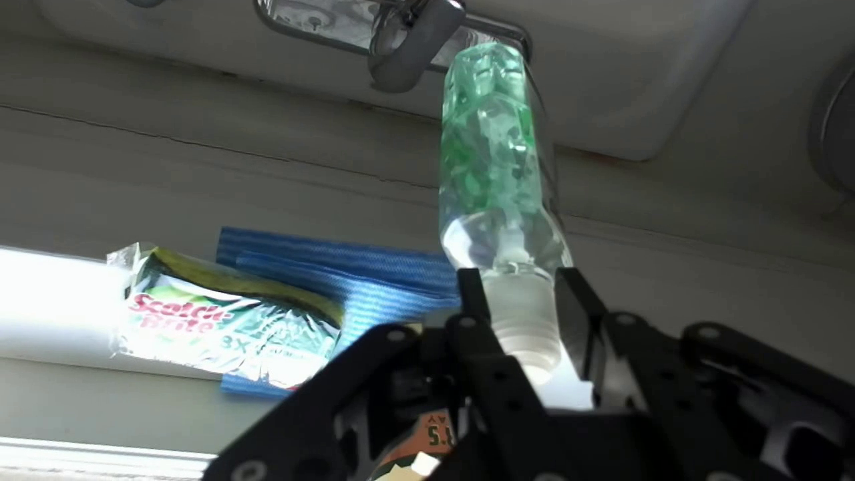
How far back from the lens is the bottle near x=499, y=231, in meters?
0.178
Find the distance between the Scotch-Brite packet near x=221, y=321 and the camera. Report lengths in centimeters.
28.6
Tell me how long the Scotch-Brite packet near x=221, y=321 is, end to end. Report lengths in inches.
4.7
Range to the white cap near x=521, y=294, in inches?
6.6
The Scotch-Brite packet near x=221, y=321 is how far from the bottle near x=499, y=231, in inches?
7.5
